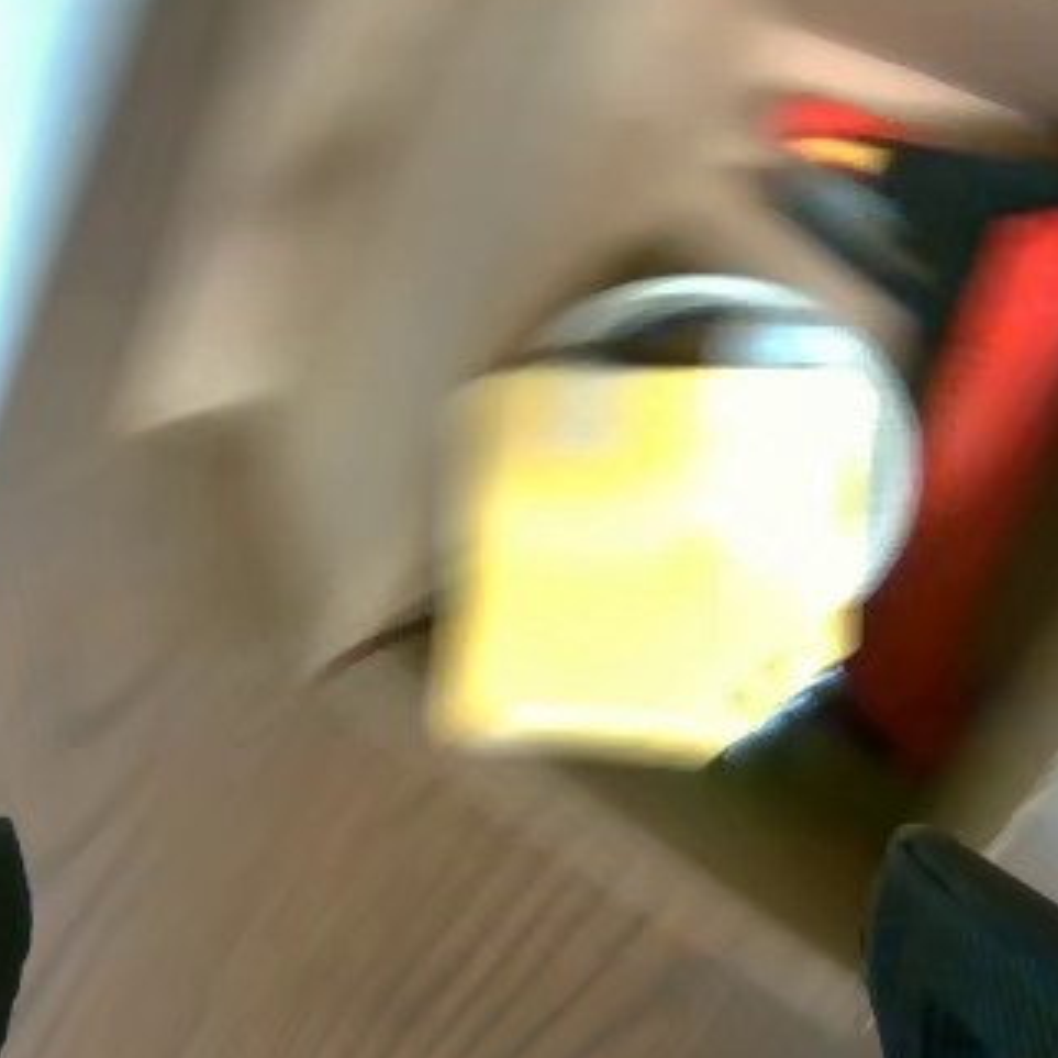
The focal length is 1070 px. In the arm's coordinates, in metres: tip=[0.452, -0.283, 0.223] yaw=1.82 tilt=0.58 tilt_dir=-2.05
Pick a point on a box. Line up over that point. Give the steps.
Box: pixel (634, 18)
Where the gripper would land: (717, 628)
Offset right in the image ≈ -0.048 m
Offset up in the image ≈ 0.156 m
Image right, in the arm's axes = (cos(yaw), sin(yaw)) = (cos(1.82), sin(1.82)) = (-0.247, 0.969)
Image up, in the arm's axes = (-sin(yaw), cos(yaw)) = (-0.969, -0.247)
Move = offset right × image right + offset up × image up = -0.048 × (-0.247, 0.969) + 0.156 × (-0.969, -0.247) = (-0.139, -0.085) m
Goal = tip + move = (0.452, -0.283) + (-0.139, -0.085) = (0.313, -0.368) m
Distance to move = √((-0.139)² + (-0.085)²) = 0.163 m
Lined up before the move (within 0.02 m)? 0.163 ≥ 0.02, so no
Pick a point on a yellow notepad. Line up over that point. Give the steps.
Yellow notepad: pixel (664, 499)
Where the gripper would land: (717, 628)
Offset right in the image ≈ -0.011 m
Offset up in the image ≈ 0.025 m
Image right, in the arm's axes = (cos(yaw), sin(yaw)) = (cos(1.82), sin(1.82)) = (-0.247, 0.969)
Image up, in the arm's axes = (-sin(yaw), cos(yaw)) = (-0.969, -0.247)
Move = offset right × image right + offset up × image up = -0.011 × (-0.247, 0.969) + 0.025 × (-0.969, -0.247) = (-0.022, -0.017) m
Goal = tip + move = (0.452, -0.283) + (-0.022, -0.017) = (0.430, -0.300) m
Distance to move = √((-0.022)² + (-0.017)²) = 0.028 m
Lined up before the move (within 0.02 m)? 0.028 ≥ 0.02, so no
